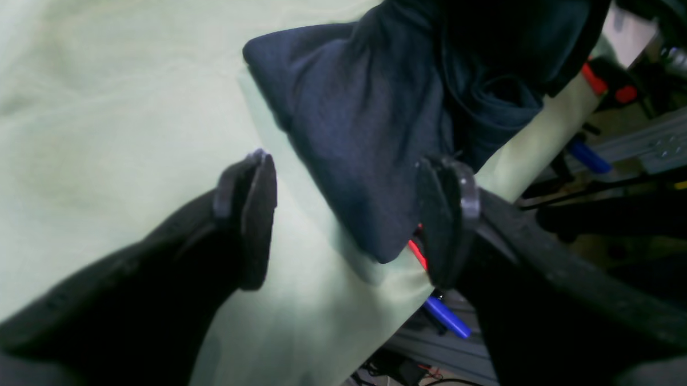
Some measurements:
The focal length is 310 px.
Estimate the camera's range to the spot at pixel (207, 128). 18.4 centimeters
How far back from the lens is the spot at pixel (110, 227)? 15.4 centimeters
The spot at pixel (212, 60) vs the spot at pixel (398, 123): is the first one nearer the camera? Yep
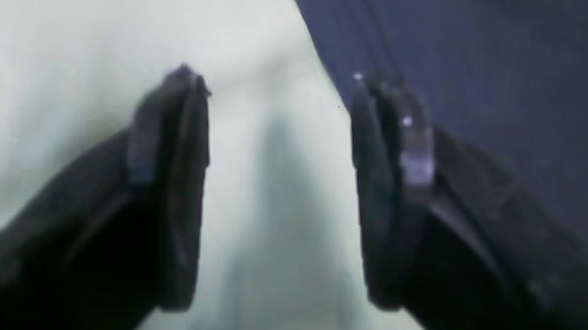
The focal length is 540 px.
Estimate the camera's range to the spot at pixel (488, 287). 6.9 centimeters
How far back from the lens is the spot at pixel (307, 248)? 18.2 centimeters
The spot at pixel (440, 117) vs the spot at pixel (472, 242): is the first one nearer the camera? Nope
